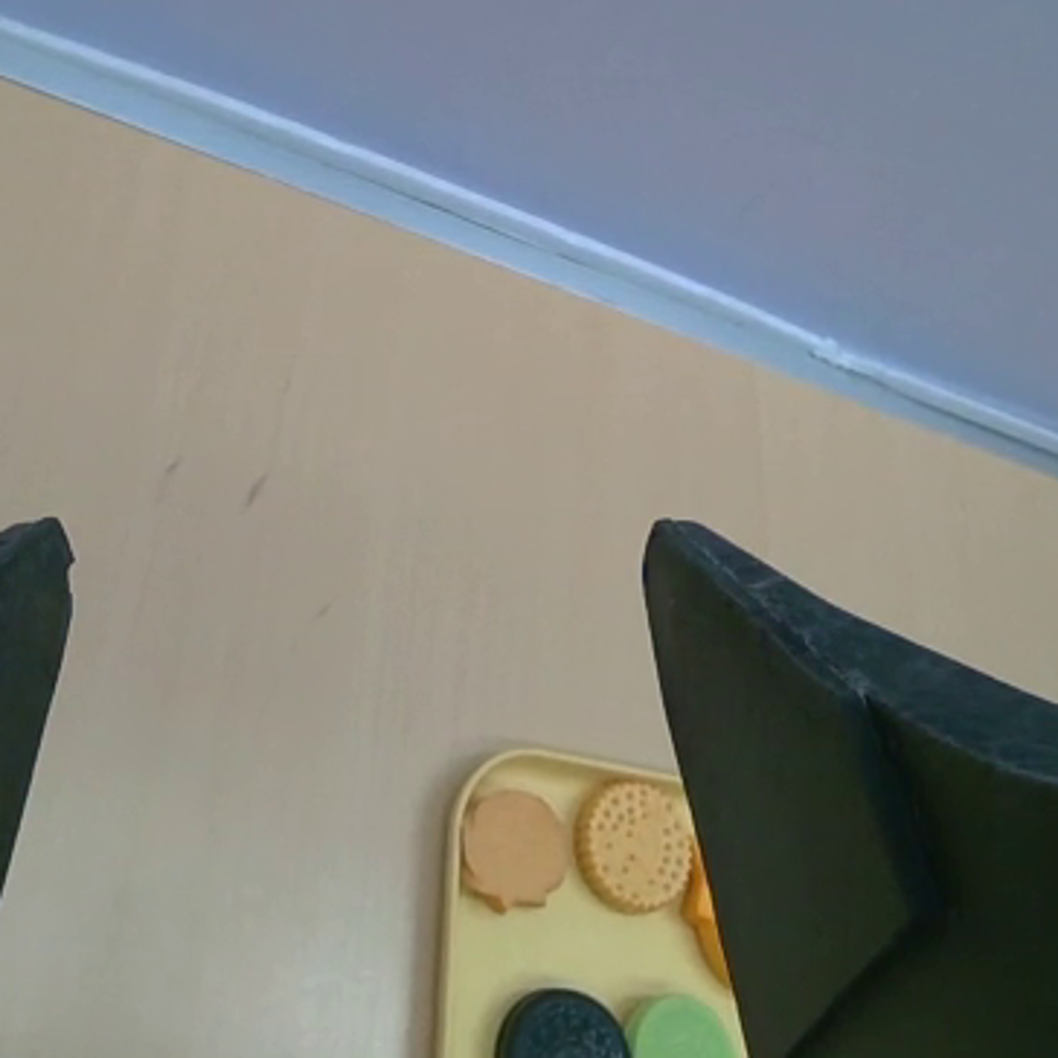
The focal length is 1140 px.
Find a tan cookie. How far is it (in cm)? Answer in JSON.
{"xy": [629, 835], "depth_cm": 43.4}
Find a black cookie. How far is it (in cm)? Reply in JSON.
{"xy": [562, 1047], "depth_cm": 38.4}
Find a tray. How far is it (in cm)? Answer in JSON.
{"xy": [582, 946], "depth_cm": 41.6}
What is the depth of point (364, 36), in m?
0.506
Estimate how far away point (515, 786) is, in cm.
43.2
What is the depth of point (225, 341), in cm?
47.4
